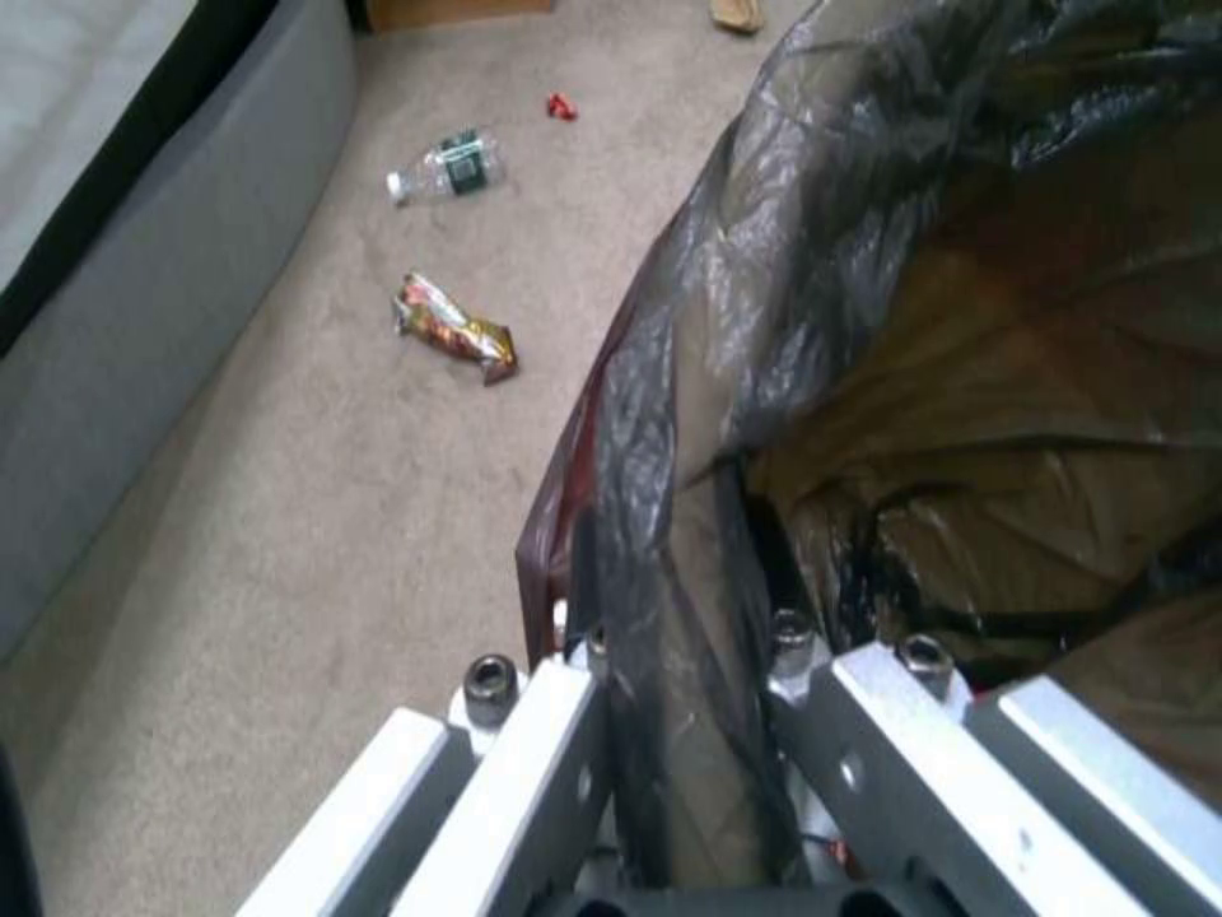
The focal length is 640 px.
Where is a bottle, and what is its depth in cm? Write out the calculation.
Pixel: (465, 163)
Edge pixels: (388, 191), (500, 148)
Size in the image = √((500 − 388)² + (191 − 148)²) = 120 px
Actual size ≈ 19.2 cm
Distance from the camera = focal length × actual size ÷ size in the image = 640 × 19.2 ÷ 120 = 102.4 cm
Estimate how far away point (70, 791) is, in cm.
54.0
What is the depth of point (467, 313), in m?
0.863
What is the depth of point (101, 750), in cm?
55.6
